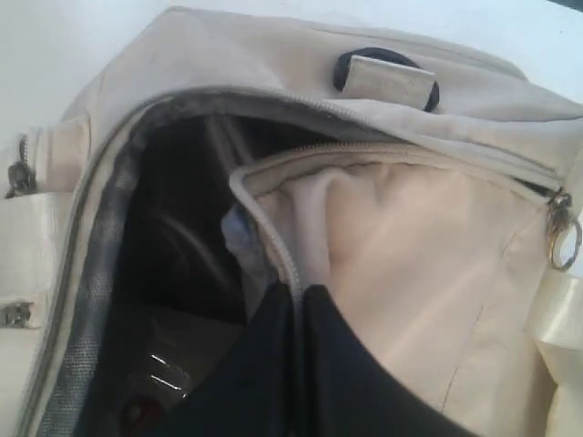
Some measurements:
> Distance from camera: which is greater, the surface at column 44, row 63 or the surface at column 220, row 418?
the surface at column 44, row 63
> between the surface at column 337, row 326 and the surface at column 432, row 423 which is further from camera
the surface at column 337, row 326
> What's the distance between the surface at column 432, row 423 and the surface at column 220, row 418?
2.9 cm
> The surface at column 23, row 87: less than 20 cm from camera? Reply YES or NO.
NO
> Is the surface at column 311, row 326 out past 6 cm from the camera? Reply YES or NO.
YES
